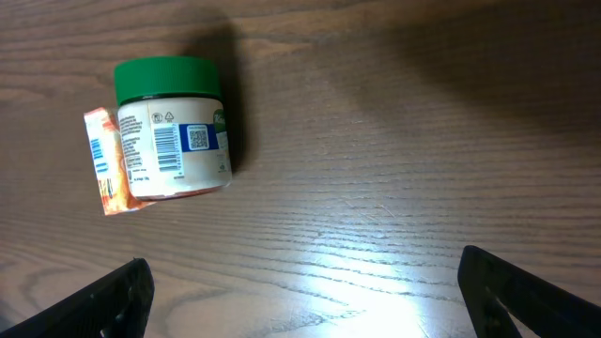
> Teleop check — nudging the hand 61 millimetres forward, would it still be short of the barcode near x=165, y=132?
Yes
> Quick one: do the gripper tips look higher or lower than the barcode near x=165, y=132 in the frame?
Lower
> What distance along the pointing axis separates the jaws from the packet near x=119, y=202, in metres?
Approximately 0.109 metres
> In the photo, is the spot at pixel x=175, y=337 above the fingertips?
No
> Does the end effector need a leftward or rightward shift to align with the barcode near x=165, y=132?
Left
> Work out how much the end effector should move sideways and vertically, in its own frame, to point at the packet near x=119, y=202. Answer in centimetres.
Left: 12.5 centimetres, down: 3.9 centimetres
